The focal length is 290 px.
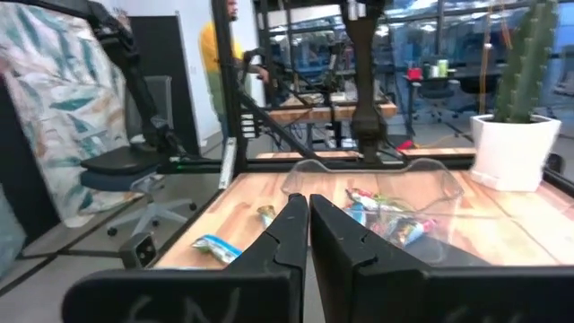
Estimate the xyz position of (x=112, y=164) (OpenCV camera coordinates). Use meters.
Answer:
(-1.130, 0.041, 1.898)

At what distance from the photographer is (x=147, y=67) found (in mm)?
3098

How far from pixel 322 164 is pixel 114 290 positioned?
77.4 centimetres

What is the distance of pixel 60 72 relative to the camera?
234.7 cm

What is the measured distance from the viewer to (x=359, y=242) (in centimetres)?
6.9

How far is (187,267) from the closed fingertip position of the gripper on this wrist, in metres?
0.408

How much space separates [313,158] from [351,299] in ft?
2.456

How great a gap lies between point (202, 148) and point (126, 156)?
1847 millimetres

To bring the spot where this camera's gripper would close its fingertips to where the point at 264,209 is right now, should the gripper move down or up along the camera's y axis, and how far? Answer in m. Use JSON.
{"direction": "down", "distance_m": 0.081}

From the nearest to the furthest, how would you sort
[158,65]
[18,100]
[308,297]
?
1. [308,297]
2. [18,100]
3. [158,65]

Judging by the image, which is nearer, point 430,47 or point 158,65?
point 158,65

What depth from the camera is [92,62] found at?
2564 millimetres

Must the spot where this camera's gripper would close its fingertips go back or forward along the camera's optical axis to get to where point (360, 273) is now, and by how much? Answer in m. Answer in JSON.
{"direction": "back", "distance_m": 0.051}

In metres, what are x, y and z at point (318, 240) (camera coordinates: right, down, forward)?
(0.010, 0.024, 0.088)

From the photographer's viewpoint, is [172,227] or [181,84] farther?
[181,84]

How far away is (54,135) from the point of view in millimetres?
2325

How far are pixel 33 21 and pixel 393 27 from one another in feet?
14.341

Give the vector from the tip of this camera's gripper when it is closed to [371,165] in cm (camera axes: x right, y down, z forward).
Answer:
(21.7, 0.0, 66.2)

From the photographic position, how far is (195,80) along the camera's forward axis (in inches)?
147.48

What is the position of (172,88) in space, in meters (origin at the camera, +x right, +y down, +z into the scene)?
(-1.240, -0.768, 3.202)

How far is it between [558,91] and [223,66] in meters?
5.207

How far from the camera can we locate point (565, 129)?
347.8 cm

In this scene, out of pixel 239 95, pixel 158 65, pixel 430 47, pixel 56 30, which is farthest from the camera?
pixel 430 47

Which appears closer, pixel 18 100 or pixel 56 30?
pixel 18 100

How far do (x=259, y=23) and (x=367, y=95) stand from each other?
170.71 inches

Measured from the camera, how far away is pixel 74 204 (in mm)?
2478

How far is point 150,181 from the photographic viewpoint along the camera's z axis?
1.964m
